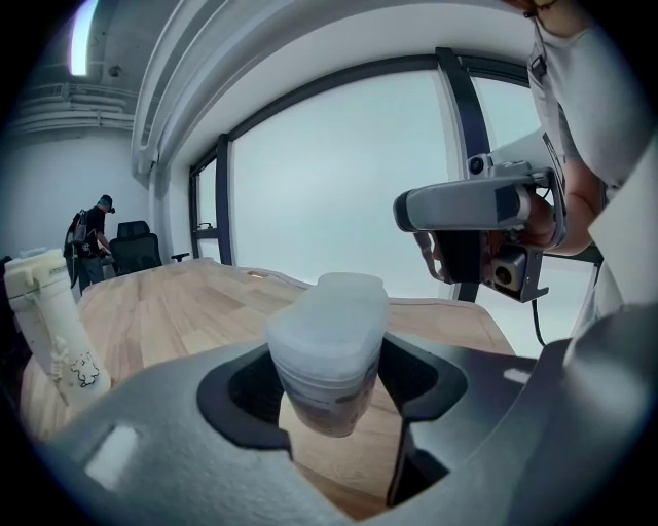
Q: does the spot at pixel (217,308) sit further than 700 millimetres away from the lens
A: no
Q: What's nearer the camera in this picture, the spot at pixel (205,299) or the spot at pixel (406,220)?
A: the spot at pixel (406,220)
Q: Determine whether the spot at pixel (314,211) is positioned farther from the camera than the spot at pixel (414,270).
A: yes
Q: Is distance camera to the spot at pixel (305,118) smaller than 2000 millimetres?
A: yes
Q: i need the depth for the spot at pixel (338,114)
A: about 656 millimetres
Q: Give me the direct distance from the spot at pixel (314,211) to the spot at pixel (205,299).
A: about 663 millimetres
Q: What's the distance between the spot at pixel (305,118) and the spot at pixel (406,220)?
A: about 1069 millimetres
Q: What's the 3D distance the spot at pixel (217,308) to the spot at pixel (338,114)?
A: about 1004 millimetres
